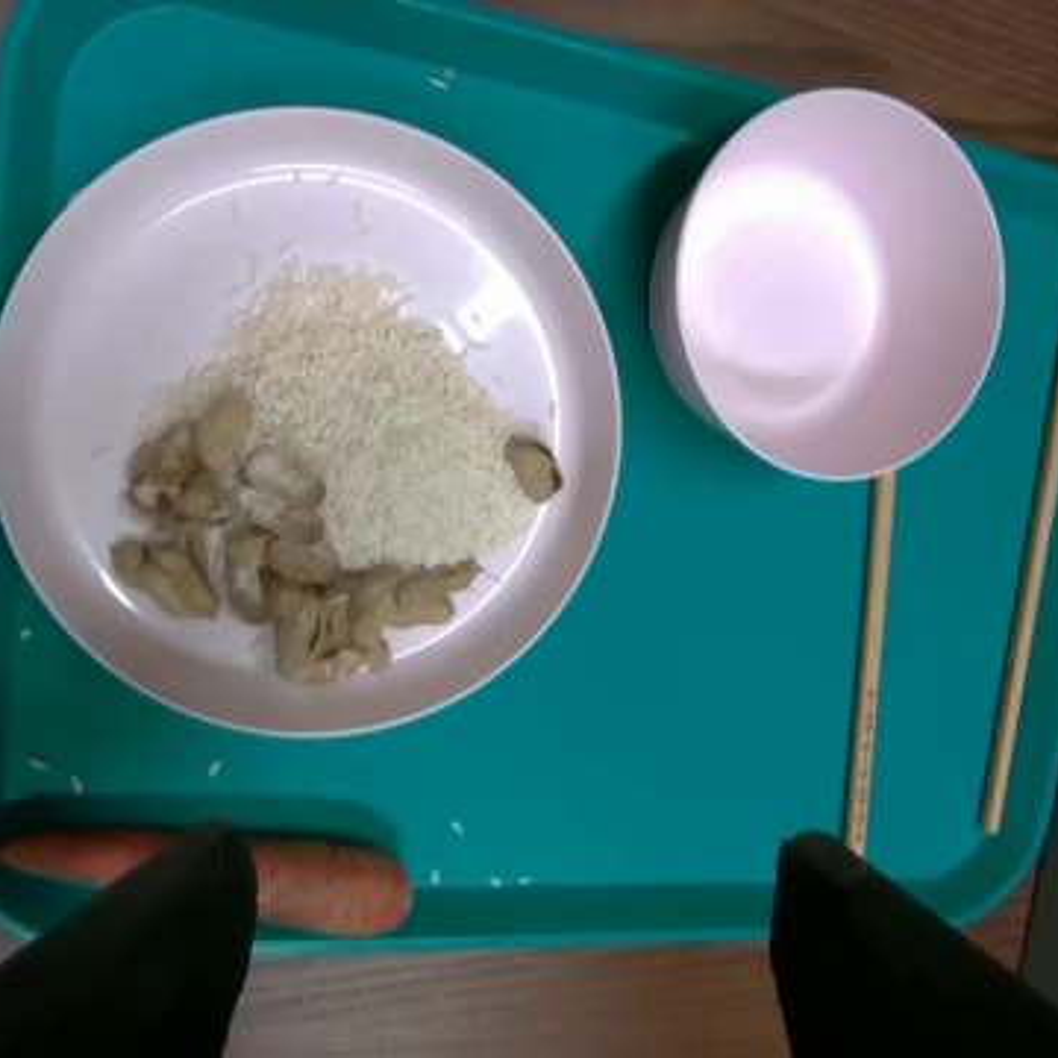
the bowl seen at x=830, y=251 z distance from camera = 339 mm
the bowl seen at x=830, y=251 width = 113 mm
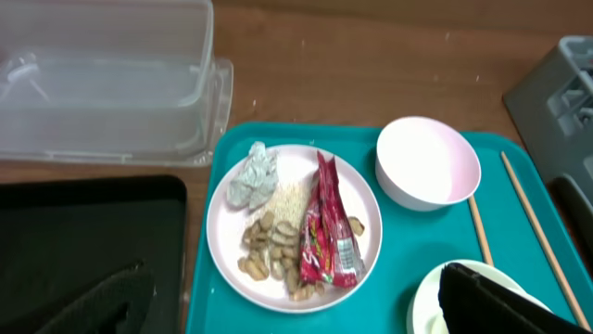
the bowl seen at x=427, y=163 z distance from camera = 389 mm
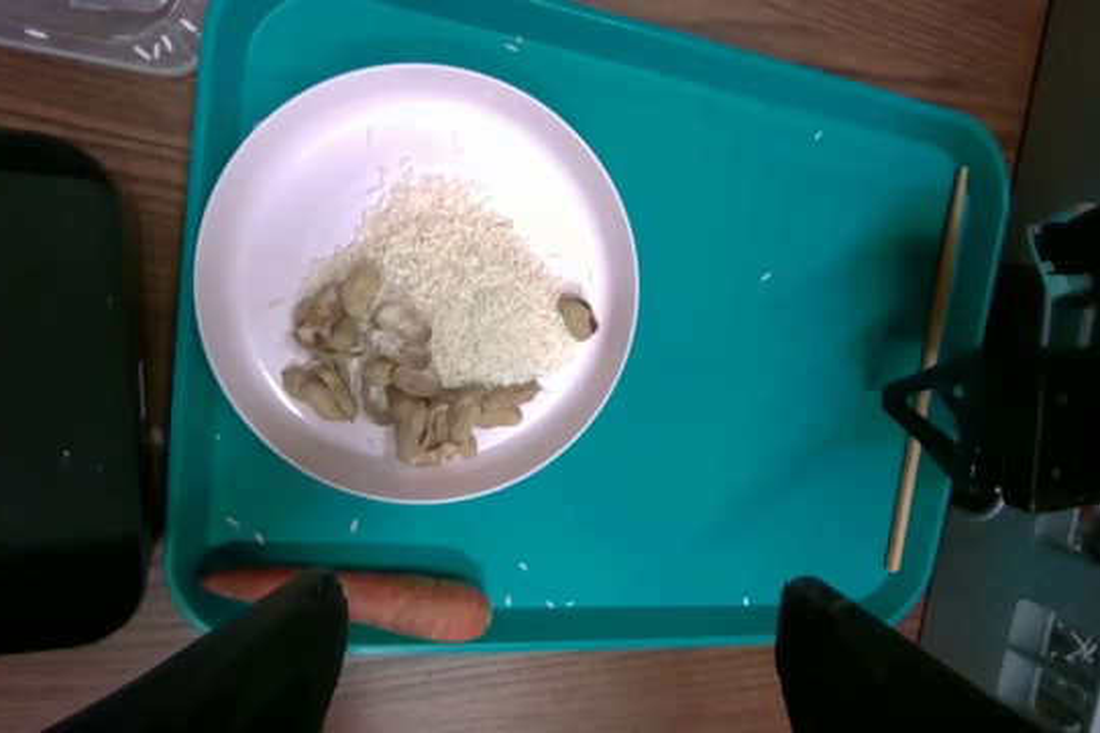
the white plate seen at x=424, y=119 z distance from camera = 282 mm
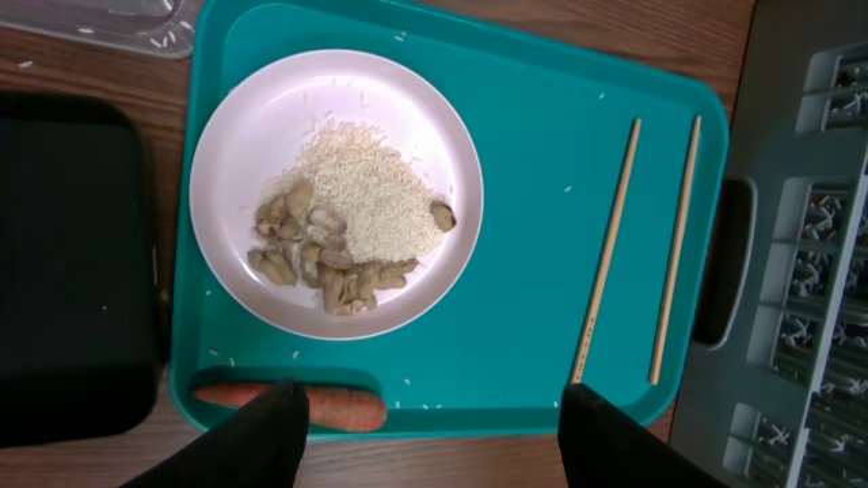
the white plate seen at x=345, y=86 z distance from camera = 285 mm
